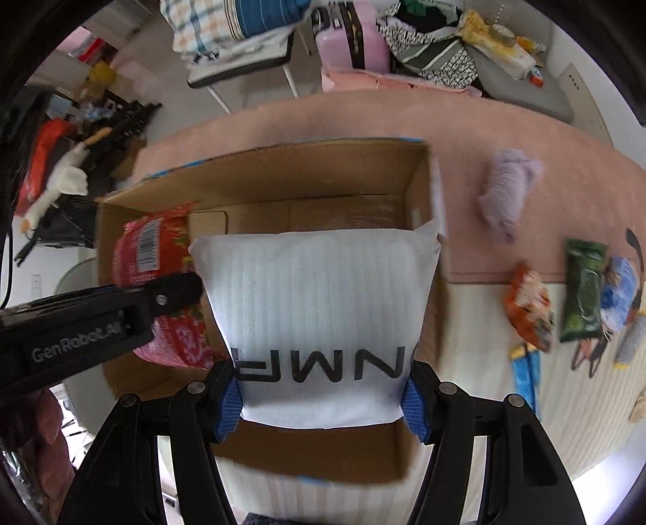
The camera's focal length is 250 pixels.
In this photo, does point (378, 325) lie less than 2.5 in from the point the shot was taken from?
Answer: no
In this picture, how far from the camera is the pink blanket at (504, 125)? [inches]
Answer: ~8.2 in
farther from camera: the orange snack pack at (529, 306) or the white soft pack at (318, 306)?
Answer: the orange snack pack
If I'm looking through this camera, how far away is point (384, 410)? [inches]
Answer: ~3.5 in
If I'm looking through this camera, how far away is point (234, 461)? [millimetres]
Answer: ~161 mm
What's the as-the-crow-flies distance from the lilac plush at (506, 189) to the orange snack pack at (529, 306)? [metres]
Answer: ~0.118 m
